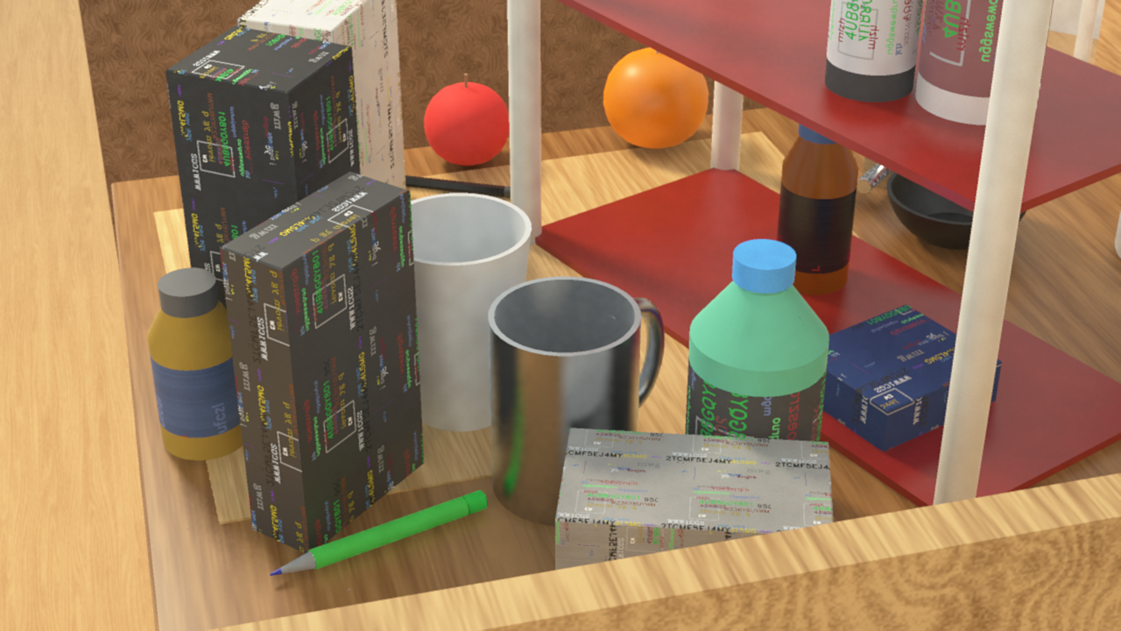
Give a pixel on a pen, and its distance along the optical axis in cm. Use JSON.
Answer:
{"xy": [387, 533], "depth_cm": 87.4}

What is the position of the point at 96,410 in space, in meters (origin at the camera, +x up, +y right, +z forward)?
(-0.125, -0.611, 2.284)

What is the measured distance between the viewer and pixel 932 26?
86.9 centimetres

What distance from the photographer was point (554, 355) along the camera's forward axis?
0.837 meters

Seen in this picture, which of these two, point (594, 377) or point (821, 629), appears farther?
point (594, 377)

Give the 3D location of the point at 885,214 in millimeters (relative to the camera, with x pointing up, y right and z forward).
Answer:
(69, 222, 1184)

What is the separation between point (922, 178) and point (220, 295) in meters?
0.385

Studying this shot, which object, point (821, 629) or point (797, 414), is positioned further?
point (797, 414)

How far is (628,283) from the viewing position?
109.1 centimetres

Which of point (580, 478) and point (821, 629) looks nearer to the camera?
point (821, 629)

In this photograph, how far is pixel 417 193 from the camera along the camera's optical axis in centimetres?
120.8

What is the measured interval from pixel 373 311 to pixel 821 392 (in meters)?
0.225

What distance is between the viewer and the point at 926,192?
46.44 inches

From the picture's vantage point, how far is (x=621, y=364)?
0.853 meters

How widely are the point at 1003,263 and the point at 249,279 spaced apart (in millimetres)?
347

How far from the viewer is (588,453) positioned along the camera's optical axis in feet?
2.743

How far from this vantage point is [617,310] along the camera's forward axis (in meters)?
0.893

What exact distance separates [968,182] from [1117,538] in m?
0.310
